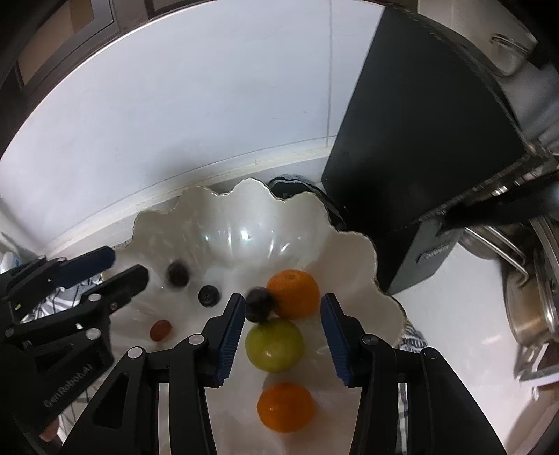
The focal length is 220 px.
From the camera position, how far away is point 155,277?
205 millimetres

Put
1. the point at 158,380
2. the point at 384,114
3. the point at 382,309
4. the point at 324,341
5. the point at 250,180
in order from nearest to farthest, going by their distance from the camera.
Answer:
1. the point at 158,380
2. the point at 384,114
3. the point at 382,309
4. the point at 324,341
5. the point at 250,180

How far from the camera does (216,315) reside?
199 millimetres

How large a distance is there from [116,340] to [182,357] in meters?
0.173

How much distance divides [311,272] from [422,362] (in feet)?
0.459

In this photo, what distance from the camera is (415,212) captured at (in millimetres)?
110

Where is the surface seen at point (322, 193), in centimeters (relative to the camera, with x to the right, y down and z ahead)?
(4.7, -5.6, 25.0)

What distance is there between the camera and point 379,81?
0.313ft

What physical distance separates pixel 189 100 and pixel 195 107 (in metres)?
0.011

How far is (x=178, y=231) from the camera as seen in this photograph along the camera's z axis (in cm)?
20.9

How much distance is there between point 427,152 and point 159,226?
0.772ft

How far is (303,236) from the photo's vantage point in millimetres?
195

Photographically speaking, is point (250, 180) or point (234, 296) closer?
point (234, 296)

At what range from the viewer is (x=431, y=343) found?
0.555ft

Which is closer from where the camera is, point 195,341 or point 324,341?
point 195,341

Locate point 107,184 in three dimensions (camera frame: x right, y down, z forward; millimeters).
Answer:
(-223, -72, 199)

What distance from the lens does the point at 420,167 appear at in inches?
3.68

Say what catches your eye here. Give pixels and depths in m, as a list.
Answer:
- orange (293, 293): 0.169 m
